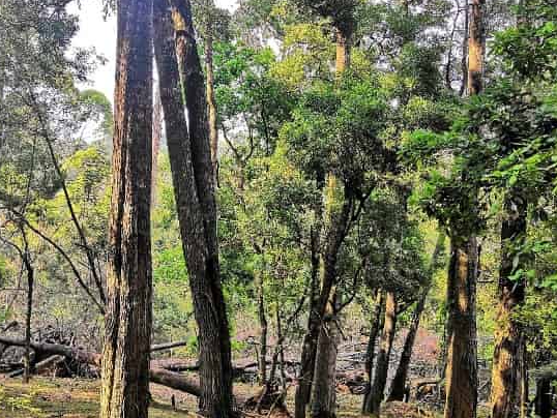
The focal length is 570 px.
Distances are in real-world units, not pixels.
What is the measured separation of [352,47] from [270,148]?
292cm

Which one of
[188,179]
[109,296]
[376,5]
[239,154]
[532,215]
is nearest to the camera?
[532,215]

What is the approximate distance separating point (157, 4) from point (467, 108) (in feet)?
18.7

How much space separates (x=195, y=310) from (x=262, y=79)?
19.8ft

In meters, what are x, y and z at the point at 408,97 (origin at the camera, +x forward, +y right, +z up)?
(10.61, 2.39, 2.07)

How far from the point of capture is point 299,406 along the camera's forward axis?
382 inches

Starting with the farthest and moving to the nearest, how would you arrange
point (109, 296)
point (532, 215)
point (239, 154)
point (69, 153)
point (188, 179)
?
point (69, 153) > point (239, 154) > point (188, 179) > point (109, 296) > point (532, 215)

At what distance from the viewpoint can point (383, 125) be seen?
885cm

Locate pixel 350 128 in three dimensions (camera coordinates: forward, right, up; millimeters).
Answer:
(8864, 1107, 1256)

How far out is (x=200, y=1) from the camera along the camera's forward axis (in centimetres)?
1283

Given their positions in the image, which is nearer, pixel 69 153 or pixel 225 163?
pixel 225 163

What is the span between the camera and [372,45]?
12332 mm

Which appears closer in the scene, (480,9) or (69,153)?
(480,9)

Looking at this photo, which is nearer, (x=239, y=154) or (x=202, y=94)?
(x=202, y=94)

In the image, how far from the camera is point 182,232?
893 cm

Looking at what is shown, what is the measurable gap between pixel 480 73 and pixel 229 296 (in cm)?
677

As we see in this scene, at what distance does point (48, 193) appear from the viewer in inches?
599

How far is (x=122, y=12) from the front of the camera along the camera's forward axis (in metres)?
5.29

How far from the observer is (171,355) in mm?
22084

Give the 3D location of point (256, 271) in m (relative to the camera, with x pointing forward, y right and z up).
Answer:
(10.53, -0.42, -1.14)

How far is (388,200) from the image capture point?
10.1 meters

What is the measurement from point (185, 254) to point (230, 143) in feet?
20.9

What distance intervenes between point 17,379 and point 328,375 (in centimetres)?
759
